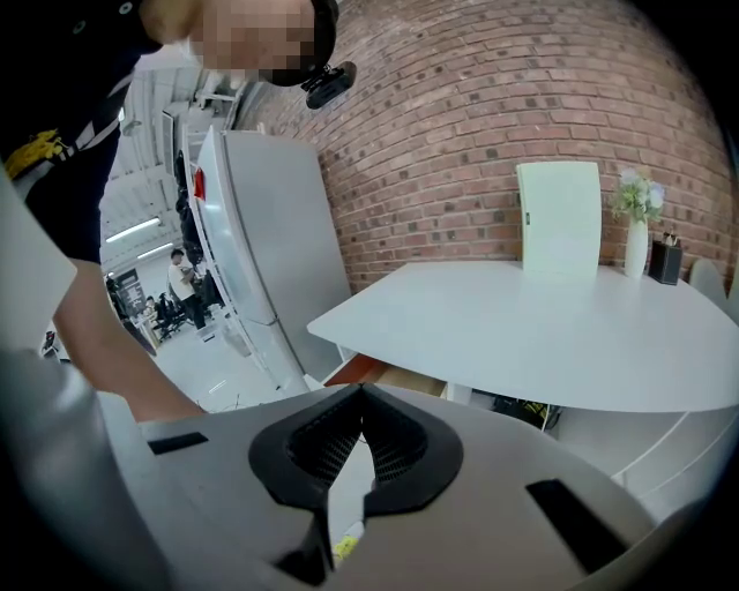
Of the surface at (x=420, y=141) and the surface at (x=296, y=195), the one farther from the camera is the surface at (x=296, y=195).
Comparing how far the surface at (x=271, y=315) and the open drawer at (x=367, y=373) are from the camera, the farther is the surface at (x=271, y=315).
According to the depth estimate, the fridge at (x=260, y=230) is 61.2 cm from the camera.
